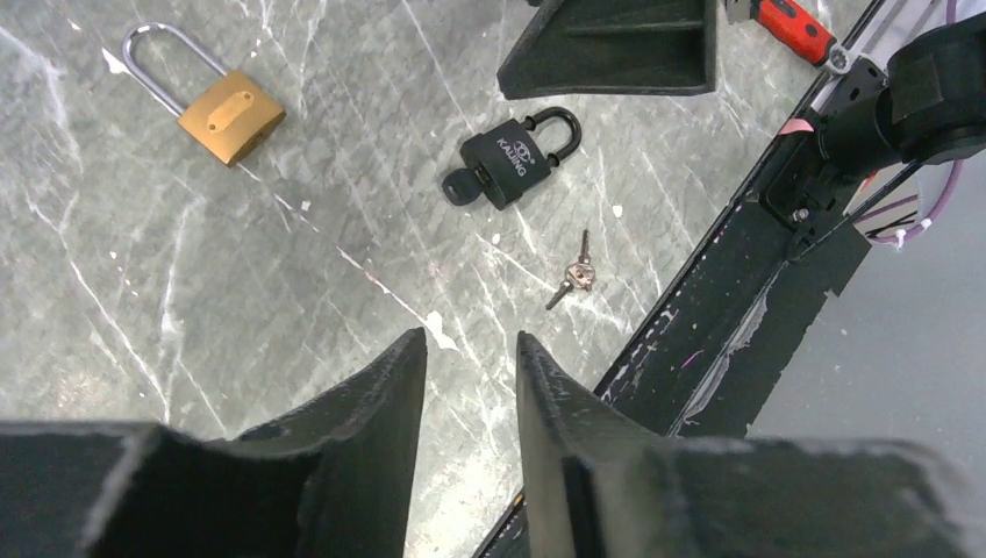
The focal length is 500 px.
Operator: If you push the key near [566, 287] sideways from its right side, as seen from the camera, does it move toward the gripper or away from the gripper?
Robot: toward the gripper
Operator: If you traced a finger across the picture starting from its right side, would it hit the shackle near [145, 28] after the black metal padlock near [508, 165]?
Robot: yes
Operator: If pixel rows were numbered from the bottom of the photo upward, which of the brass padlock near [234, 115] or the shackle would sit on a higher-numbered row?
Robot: the shackle
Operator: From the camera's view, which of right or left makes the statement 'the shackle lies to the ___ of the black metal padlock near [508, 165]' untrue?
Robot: right
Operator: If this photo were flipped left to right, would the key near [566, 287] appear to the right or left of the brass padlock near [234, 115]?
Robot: left
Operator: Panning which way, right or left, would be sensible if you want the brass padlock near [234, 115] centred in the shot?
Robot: left
